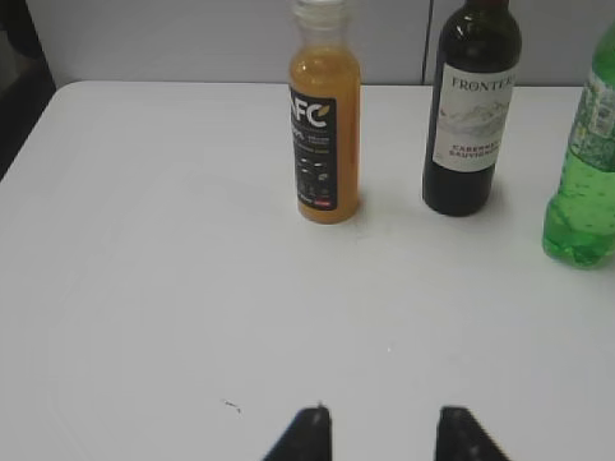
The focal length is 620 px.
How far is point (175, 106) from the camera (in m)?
0.645
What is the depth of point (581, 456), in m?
0.393
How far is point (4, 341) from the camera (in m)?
0.428
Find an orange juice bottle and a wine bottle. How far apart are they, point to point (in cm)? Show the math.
Orange juice bottle: pixel (326, 82), depth ≈ 44.2 cm
Wine bottle: pixel (479, 44), depth ≈ 42.9 cm
Gap in the image plane ≈ 10.7 cm
Depth gap = 44.2 - 42.9 = 1.3 cm
Total distance = √(gap in the image plane² + depth gap²) = √(10.7² + 1.3²) = 10.8 cm
